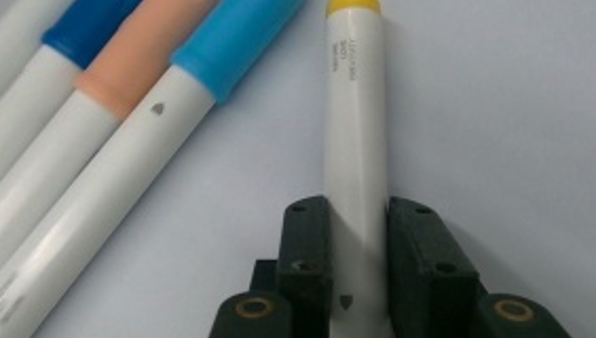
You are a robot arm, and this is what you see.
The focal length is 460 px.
Measured in 3D, the distance from the point at x=56, y=58 to the point at x=525, y=315 is 4.9 inches.
The distance of the point at x=15, y=191 from the yellow marker at pixel x=358, y=138 is about 3.3 inches.
From the viewpoint of this photo, the point at x=56, y=58 is 4.8 inches away.
In camera coordinates, the yellow marker at pixel x=358, y=138 has a depth of 3.8 inches.
Seen from the camera, the point at x=330, y=220 lies at a depth of 3.7 inches.
